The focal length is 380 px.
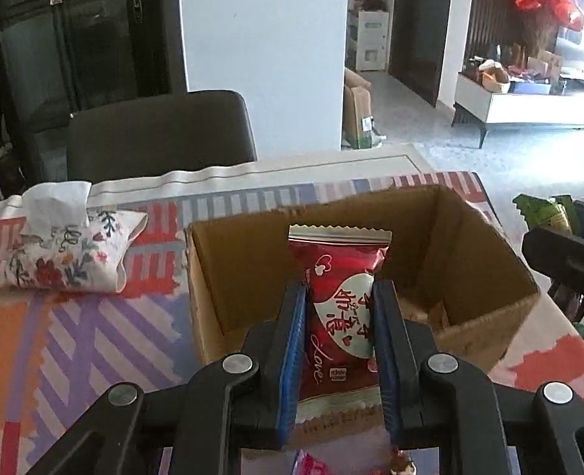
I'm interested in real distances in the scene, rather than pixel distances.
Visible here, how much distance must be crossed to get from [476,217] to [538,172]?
2.160 m

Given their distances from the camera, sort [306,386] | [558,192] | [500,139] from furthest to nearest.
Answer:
[500,139] → [558,192] → [306,386]

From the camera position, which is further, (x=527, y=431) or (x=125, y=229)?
(x=125, y=229)

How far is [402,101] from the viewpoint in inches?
109.62

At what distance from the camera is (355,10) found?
3.157 metres

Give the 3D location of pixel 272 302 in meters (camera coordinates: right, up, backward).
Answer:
(-0.020, -0.064, -0.374)

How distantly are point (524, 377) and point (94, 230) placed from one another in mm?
516

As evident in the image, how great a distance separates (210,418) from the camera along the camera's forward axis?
67 millimetres

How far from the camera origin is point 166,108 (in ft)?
2.131

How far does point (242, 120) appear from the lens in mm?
673

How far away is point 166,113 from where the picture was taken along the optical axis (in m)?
0.651

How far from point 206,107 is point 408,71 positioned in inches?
117.36

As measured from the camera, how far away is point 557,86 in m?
2.010

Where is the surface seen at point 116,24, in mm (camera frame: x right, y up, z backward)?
(-678, 752, -1143)

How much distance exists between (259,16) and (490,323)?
125.5 cm

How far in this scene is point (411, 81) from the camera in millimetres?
3056

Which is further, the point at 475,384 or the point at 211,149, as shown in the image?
the point at 211,149

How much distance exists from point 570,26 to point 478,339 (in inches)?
101.81

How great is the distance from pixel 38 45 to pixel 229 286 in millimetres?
1440

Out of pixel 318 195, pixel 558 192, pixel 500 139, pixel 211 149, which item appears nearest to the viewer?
pixel 318 195

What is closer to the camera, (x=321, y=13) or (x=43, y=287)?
(x=43, y=287)

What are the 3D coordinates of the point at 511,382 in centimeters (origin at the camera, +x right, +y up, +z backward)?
(21.5, -15.4, -32.0)

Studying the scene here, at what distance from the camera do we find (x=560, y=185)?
1.855 meters
